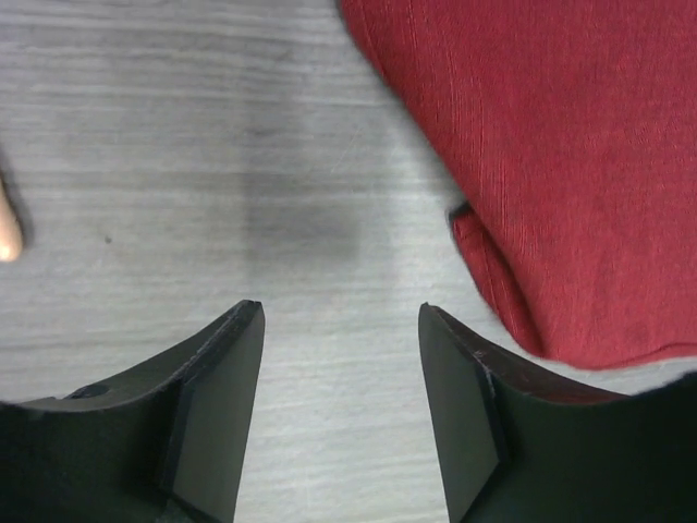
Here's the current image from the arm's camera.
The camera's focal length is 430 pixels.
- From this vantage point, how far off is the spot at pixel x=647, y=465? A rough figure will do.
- around 4 cm
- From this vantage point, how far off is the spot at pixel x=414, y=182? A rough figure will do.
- around 17 cm
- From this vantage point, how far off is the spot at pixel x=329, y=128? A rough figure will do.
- around 16 cm
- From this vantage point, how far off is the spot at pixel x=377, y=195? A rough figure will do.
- around 17 cm
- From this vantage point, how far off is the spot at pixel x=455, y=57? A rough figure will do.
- around 15 cm
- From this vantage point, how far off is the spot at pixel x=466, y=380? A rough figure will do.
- around 9 cm
